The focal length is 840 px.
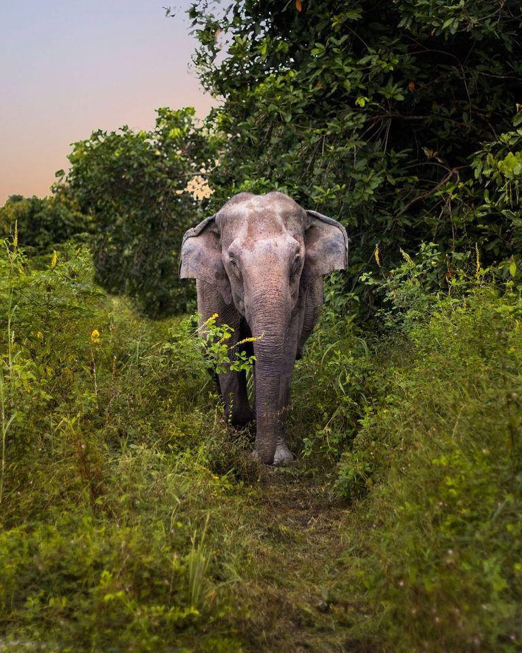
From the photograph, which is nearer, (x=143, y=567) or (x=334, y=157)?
(x=143, y=567)

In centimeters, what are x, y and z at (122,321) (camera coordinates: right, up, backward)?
(-194, 7, -1166)

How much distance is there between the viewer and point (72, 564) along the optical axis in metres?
4.15

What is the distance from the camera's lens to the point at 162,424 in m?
6.25

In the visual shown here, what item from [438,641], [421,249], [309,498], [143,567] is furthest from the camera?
[421,249]

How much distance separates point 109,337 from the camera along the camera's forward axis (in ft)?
24.2

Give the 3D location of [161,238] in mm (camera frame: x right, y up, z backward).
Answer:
(-2087, 1844, -17500)

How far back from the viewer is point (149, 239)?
1775 cm

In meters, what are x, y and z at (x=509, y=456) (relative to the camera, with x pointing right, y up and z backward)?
(1.20, -0.63, -4.04)

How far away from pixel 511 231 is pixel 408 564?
590 cm

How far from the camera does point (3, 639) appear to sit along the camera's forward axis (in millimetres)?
3805

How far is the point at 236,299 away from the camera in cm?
792

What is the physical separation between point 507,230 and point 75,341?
16.7ft

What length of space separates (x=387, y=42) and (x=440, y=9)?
4.07ft

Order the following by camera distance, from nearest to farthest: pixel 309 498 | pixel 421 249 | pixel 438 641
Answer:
pixel 438 641
pixel 309 498
pixel 421 249

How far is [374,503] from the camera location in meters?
5.23

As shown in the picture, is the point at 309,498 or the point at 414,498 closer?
the point at 414,498

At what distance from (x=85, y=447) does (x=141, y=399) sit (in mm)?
1259

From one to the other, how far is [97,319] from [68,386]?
208 cm

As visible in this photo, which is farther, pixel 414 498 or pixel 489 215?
pixel 489 215

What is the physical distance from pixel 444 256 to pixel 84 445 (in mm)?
5682

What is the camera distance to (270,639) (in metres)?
4.05

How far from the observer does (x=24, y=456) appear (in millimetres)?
5293
